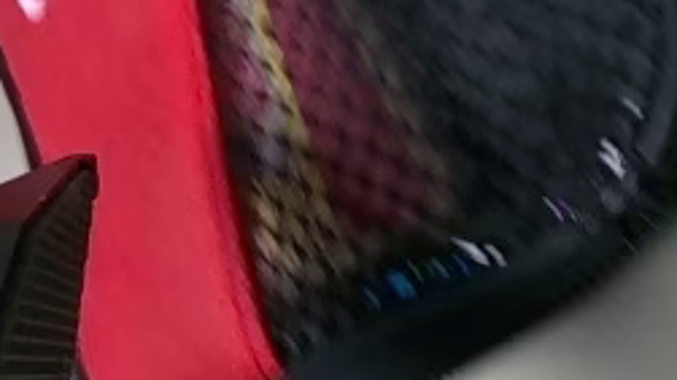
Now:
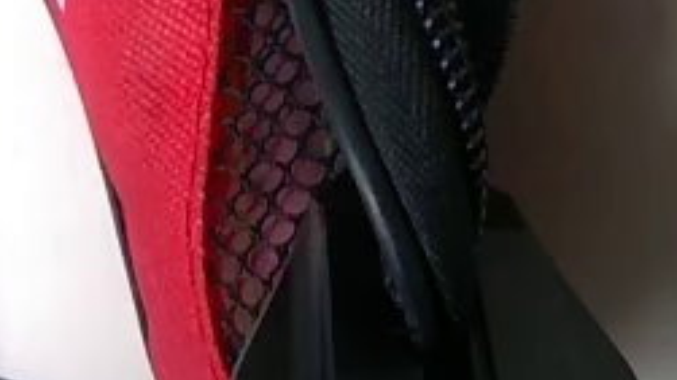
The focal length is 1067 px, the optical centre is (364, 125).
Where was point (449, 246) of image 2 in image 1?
moved
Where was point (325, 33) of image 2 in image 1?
moved
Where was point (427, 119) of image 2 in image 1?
moved
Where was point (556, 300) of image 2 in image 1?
on the gripper
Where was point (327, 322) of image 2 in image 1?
on the gripper
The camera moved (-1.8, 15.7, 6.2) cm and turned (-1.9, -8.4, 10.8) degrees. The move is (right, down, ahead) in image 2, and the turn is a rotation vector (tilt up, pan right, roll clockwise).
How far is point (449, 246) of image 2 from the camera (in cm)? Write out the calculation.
Same point in image 1: it moved, so can't triangulate
Depth ≈ 10.1 cm
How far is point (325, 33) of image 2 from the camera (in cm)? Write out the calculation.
Same point in image 1: it moved, so can't triangulate
Depth ≈ 10.4 cm
